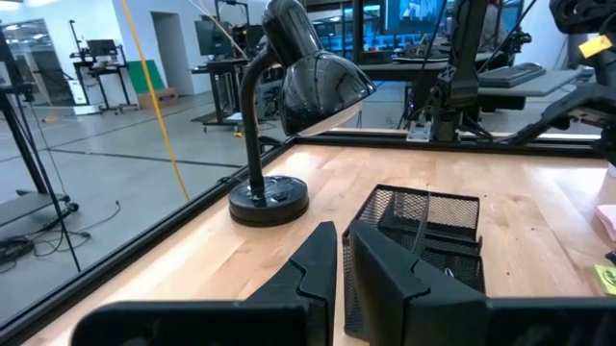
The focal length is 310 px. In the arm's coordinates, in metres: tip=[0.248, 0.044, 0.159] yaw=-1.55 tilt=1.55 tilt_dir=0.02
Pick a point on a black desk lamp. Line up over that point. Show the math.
Black desk lamp: pixel (325, 83)
Going straight down, the gripper lands: below the picture
Error right in the picture ≈ 0.007 m
Error up in the picture ≈ 0.263 m
Picture right, in the arm's axes = (cos(yaw), sin(yaw)) = (cos(-1.55), sin(-1.55)) = (0.021, -1.000)
Picture up, in the arm's axes = (-sin(yaw), cos(yaw)) = (1.000, 0.021)
Move = error right × picture right + error up × picture up = 0.007 × (0.021, -1.000) + 0.263 × (1.000, 0.021) = (0.263, -0.001) m
New position = tip + move = (0.248, 0.044) + (0.263, -0.001) = (0.511, 0.043) m
Length of the move = √(0.263² + (-0.001)²) = 0.263 m
Lined up to begin with (within 0.02 m)? 0.263 ≥ 0.02, so no
